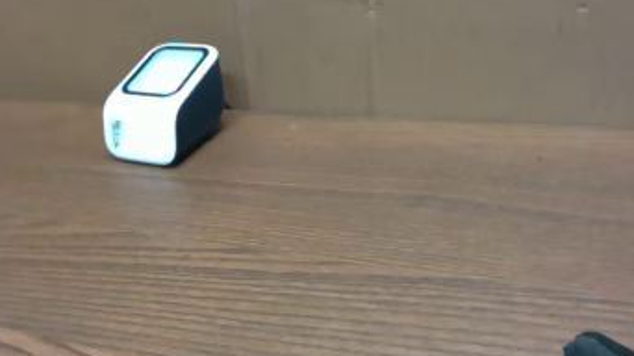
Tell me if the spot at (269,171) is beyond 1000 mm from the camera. No.
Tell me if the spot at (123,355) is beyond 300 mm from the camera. Yes.
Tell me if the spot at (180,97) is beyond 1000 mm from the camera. No.
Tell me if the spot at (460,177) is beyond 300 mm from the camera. Yes.
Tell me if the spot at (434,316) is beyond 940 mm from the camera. No.
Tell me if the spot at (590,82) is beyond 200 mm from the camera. Yes.
